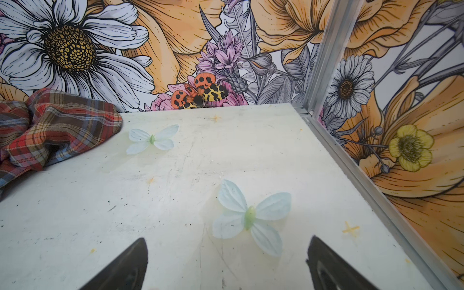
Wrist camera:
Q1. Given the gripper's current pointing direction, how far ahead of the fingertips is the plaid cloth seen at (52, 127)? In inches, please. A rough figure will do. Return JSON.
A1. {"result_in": 7}

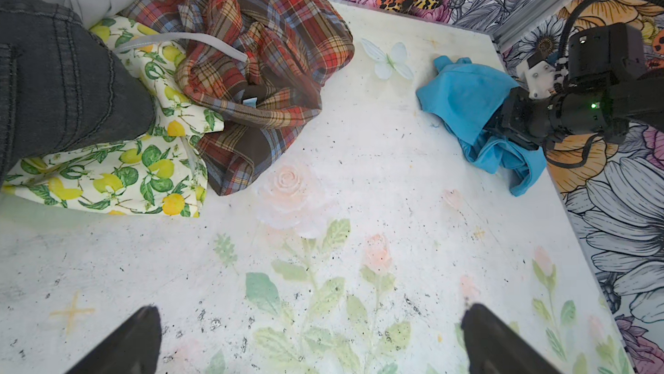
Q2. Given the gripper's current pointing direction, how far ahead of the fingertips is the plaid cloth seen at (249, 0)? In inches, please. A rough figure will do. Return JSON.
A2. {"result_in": 16}

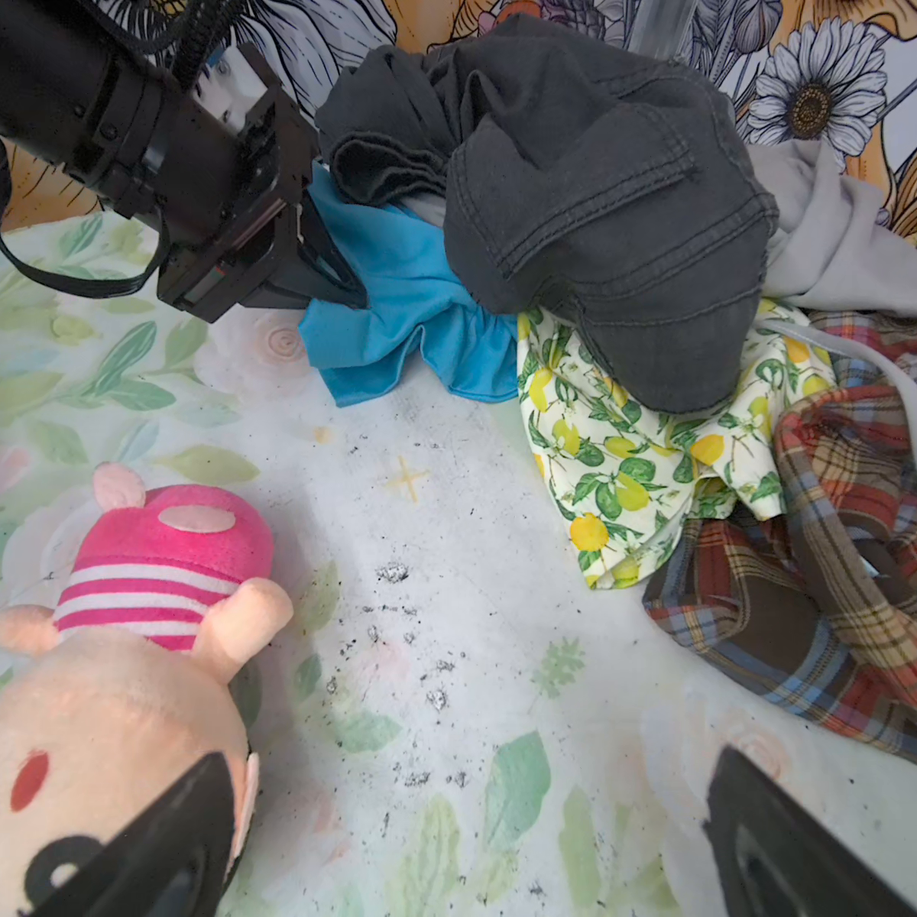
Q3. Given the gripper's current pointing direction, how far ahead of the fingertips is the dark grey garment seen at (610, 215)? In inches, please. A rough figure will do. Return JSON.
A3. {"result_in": 8}

